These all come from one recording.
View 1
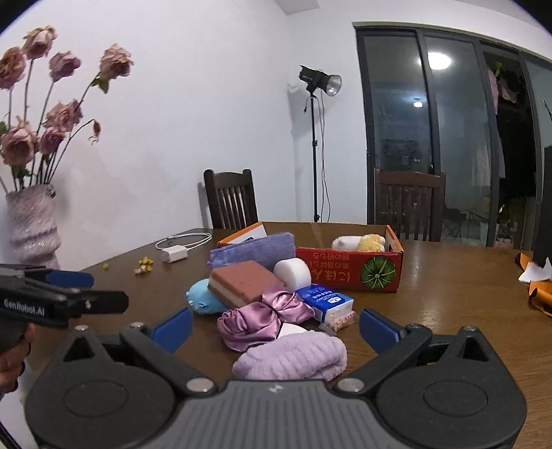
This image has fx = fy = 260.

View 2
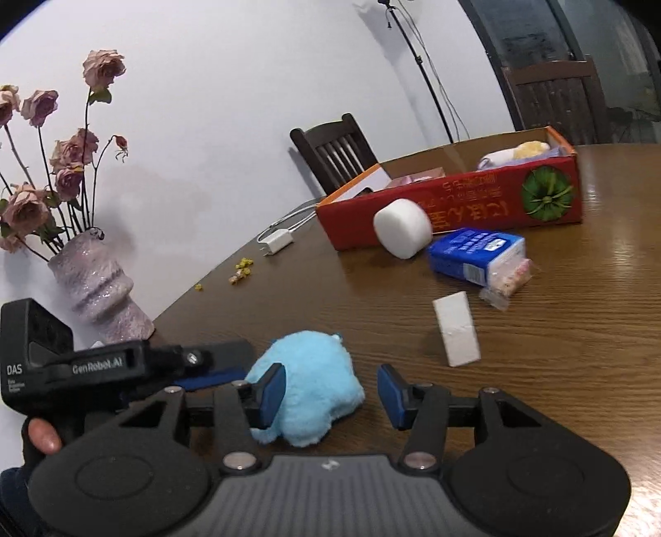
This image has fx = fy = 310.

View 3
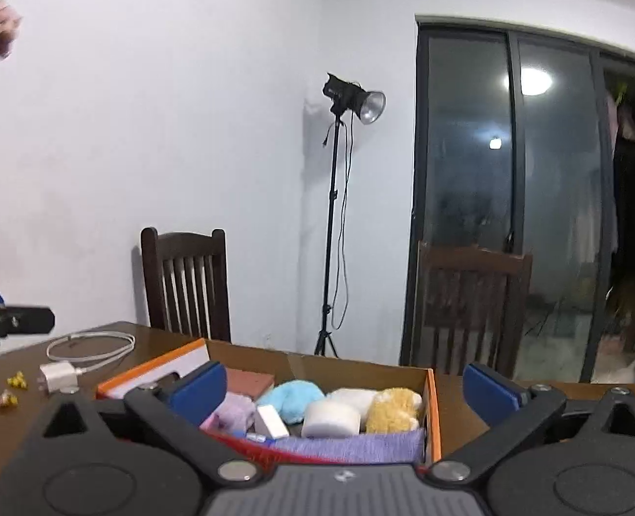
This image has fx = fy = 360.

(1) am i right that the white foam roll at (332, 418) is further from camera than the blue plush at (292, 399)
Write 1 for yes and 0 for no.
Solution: 0
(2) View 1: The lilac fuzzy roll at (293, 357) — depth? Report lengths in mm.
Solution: 209
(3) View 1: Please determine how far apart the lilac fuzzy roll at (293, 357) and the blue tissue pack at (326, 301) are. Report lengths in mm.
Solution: 132
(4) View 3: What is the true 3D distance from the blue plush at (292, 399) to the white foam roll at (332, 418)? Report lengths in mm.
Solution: 76
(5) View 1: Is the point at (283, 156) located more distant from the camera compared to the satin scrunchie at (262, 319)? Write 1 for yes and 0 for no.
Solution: 1
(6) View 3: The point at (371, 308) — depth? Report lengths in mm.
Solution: 1941
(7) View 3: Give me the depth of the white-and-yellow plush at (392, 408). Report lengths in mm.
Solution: 350
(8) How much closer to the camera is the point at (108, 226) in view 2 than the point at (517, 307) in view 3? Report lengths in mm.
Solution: 528
